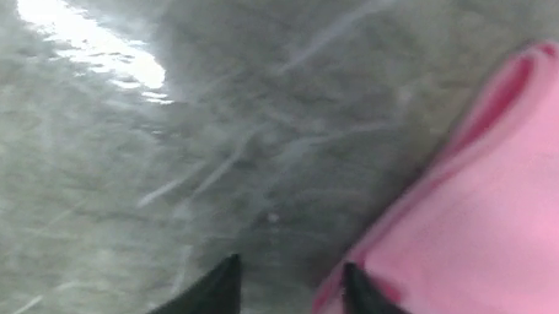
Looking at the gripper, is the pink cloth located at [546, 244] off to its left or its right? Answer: From what I can see, right.
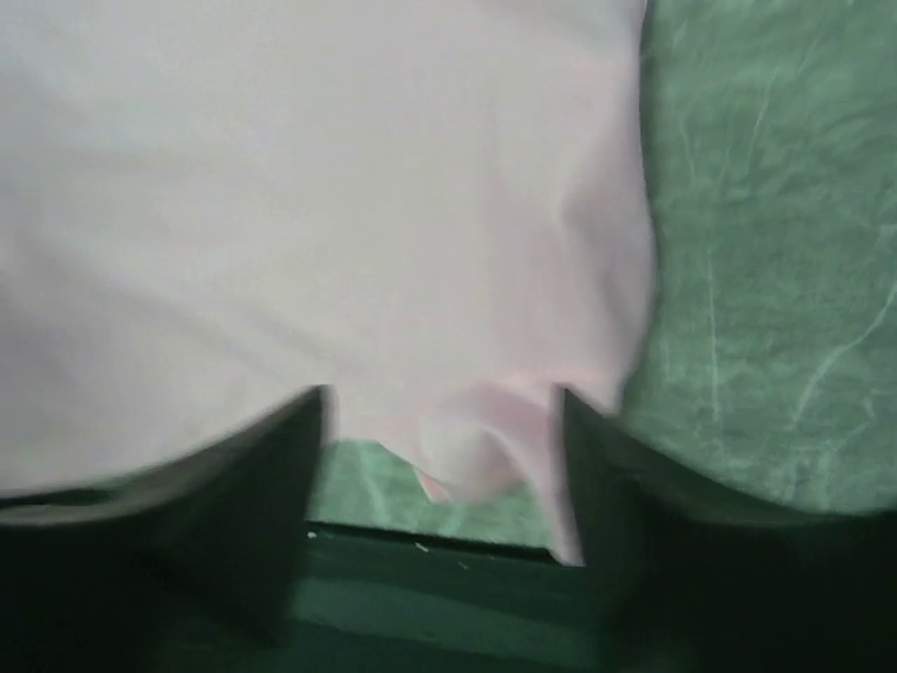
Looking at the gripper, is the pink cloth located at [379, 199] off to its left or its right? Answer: From what I can see, left.
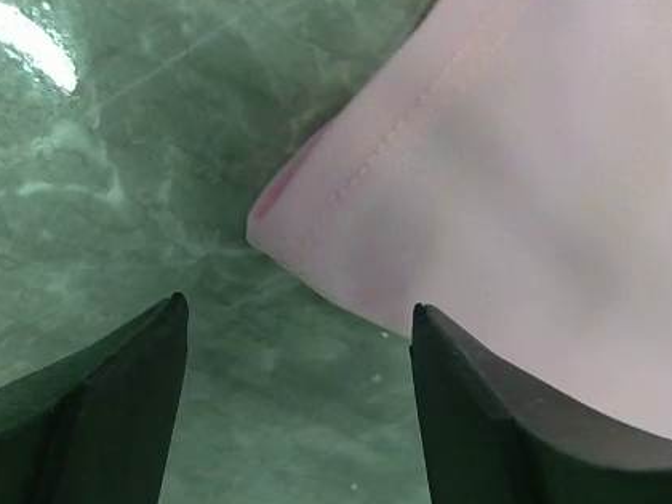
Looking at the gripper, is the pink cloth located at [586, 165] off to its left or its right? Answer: From what I can see, right.
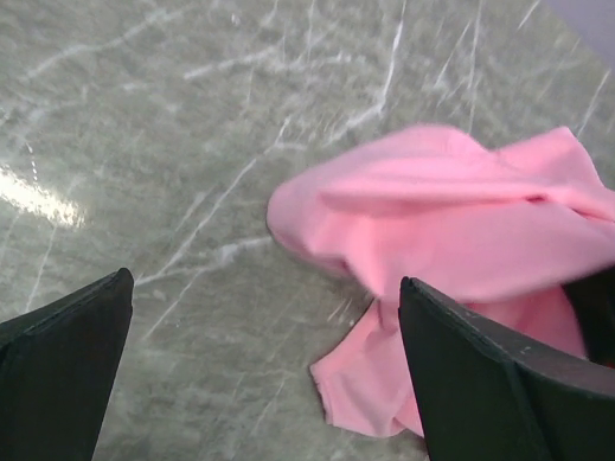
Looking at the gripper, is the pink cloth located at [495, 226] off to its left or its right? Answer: From what I can see, right.
